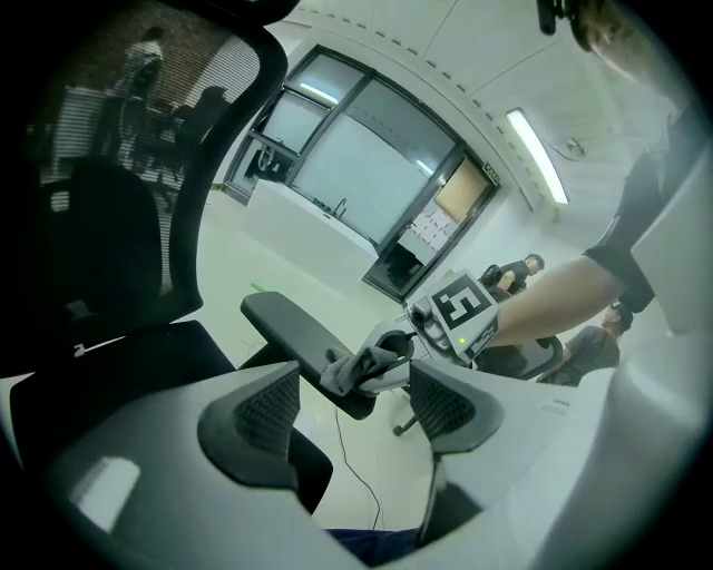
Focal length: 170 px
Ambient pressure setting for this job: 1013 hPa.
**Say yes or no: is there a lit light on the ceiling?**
Yes, a long bright light is lit on the ceiling.

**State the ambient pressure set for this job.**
The ambient pressure is set to 1013 hPa.

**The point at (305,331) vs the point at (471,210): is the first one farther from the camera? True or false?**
false

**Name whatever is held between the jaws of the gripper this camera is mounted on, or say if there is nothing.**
nothing

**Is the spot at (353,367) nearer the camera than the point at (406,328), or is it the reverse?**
the spot at (353,367)

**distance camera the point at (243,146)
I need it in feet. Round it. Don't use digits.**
six feet

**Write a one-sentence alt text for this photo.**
A wide-angle view from a gripper shows an office chair, a person's arm with a marker-tagged device, and a bright room with glass panels.

